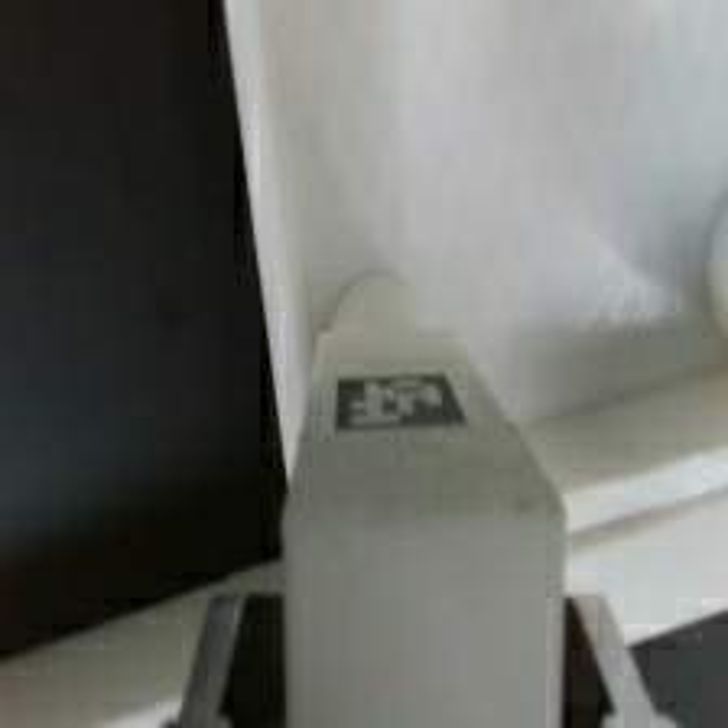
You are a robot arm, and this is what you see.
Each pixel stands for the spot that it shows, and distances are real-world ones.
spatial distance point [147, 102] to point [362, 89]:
6 cm
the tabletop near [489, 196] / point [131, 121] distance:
10 cm
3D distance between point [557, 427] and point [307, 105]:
9 cm
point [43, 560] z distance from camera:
16 cm
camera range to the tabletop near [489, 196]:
15 cm
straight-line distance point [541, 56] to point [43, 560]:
17 cm
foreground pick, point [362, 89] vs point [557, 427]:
Point [362, 89]
